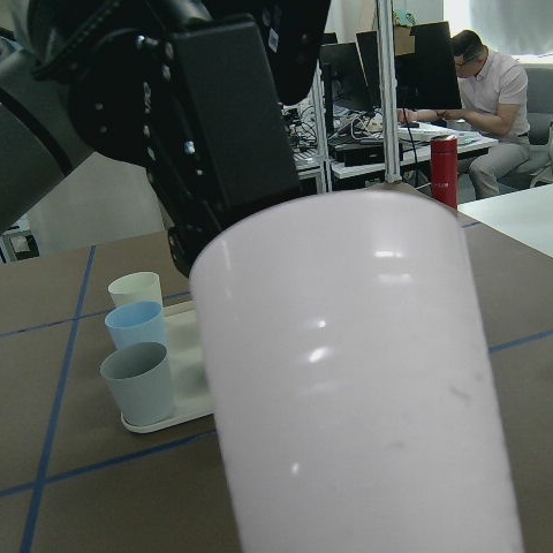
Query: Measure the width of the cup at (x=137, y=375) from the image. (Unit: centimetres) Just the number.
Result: 7
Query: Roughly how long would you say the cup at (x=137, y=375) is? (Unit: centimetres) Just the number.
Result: 10
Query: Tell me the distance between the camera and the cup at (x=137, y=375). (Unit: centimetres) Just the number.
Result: 65
